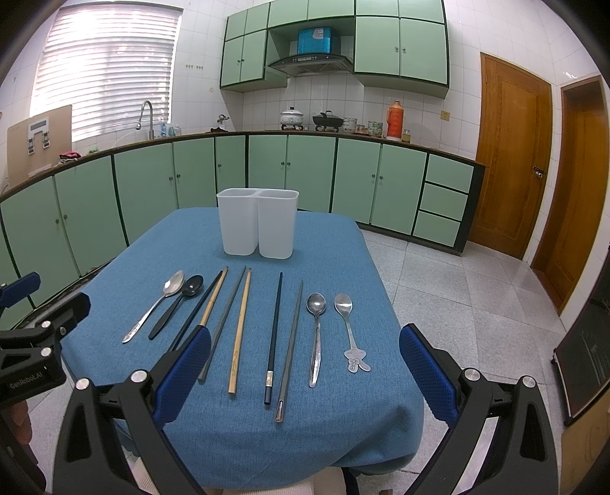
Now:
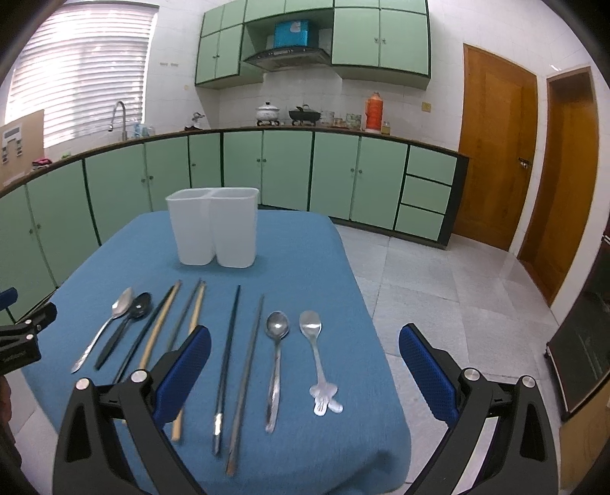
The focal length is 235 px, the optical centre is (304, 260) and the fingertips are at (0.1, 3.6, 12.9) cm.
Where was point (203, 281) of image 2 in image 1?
[249, 268]
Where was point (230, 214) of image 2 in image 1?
[275, 212]
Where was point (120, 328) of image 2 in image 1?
[174, 304]
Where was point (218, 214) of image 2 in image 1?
[263, 212]
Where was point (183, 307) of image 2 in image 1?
[233, 289]
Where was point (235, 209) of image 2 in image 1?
[279, 208]
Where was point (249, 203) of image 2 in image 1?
[292, 204]
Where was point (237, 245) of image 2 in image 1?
[278, 239]
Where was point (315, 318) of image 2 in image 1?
[347, 299]
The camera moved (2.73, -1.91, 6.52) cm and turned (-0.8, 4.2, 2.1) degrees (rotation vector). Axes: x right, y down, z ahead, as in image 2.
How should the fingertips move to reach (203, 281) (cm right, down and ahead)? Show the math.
Same point in image 1: (249, 268)
Lens distortion: too large to triangulate
Depth ≈ 33.3 cm
Right of the camera ≈ -15.4 cm
Down from the camera ≈ 3.3 cm
Offset = (right, down, depth) - fingertips = (-15.4, 3.3, 33.3) - (0.1, 3.6, 12.9) = (-15.5, -0.3, 20.4) cm
Between the fingers? no
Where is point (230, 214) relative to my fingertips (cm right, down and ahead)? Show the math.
Same point in image 1: (275, 212)
Lens distortion: too large to triangulate
Depth ≈ 33.3 cm
Right of the camera ≈ -11.1 cm
Down from the camera ≈ -6.9 cm
Offset = (right, down, depth) - fingertips = (-11.1, -6.9, 33.3) - (0.1, 3.6, 12.9) = (-11.2, -10.5, 20.4) cm
Between the fingers? no
